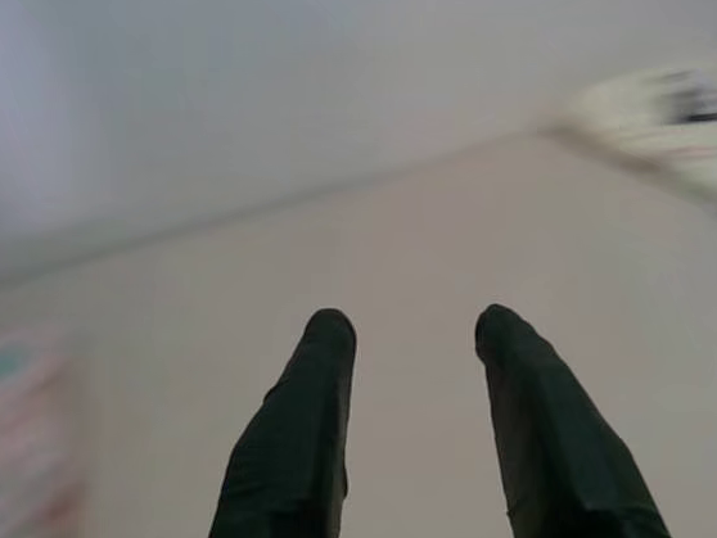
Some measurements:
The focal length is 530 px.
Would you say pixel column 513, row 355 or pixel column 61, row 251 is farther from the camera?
pixel column 61, row 251

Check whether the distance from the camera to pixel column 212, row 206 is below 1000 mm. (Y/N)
Y

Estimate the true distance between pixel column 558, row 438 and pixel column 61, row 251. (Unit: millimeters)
919 mm

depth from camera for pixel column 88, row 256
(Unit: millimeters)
854 mm

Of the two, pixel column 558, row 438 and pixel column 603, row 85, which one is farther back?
pixel column 603, row 85

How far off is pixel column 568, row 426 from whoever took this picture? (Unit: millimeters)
69 mm

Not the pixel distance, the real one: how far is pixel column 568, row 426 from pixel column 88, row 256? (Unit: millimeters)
912 mm

